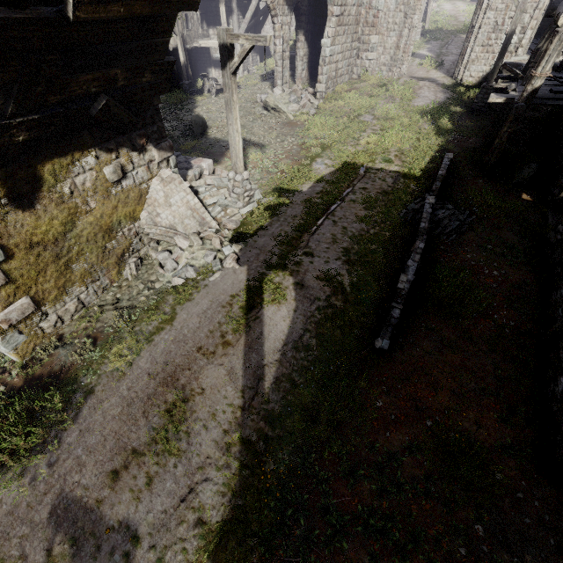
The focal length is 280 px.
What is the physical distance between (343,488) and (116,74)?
8.54m

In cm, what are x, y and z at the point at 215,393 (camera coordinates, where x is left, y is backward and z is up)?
(130, -550, -219)

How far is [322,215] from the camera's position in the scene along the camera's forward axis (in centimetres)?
943

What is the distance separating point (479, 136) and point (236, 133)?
11.7 meters

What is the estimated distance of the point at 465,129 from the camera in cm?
1323

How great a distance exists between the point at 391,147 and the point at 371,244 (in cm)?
664

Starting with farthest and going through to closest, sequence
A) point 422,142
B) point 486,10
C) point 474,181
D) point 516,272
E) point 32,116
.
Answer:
point 486,10, point 422,142, point 474,181, point 516,272, point 32,116

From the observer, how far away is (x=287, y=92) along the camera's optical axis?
55.9 feet

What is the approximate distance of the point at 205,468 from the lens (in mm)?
4660

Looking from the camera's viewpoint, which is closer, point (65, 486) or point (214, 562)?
point (214, 562)

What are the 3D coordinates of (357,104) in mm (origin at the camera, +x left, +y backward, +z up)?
(-4477, -16562, 10429)

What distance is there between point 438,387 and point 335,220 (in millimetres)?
5635

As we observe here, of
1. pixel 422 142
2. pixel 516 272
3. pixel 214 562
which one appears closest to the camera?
pixel 214 562

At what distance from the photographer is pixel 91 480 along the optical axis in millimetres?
4602

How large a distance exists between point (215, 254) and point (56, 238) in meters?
3.56

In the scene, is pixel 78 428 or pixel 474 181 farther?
pixel 474 181

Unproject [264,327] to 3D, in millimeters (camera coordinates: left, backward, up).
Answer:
(393, -6453, -1059)

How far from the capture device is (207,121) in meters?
16.6

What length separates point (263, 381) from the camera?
18.4ft

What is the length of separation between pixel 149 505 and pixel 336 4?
21477 mm

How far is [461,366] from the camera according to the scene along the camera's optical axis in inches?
229

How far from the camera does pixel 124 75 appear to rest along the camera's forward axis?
567cm

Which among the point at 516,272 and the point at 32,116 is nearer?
the point at 32,116
